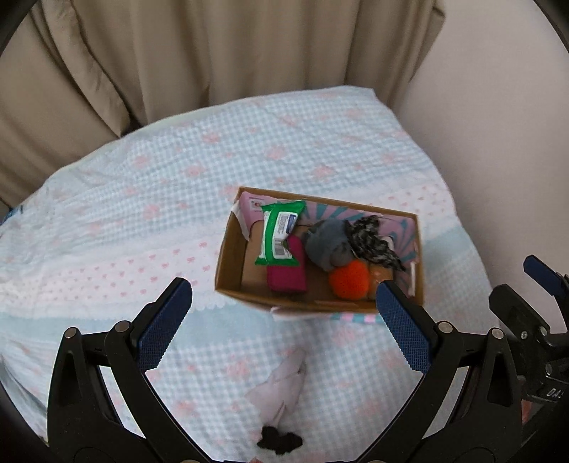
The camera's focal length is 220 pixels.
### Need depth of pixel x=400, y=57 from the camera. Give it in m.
0.509 m

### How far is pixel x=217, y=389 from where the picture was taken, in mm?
302 mm

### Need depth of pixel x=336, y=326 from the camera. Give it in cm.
35.5 cm

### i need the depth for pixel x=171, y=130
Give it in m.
0.522 m

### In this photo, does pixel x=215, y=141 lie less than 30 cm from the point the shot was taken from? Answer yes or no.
No

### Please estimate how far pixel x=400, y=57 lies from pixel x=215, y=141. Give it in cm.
66.6 cm

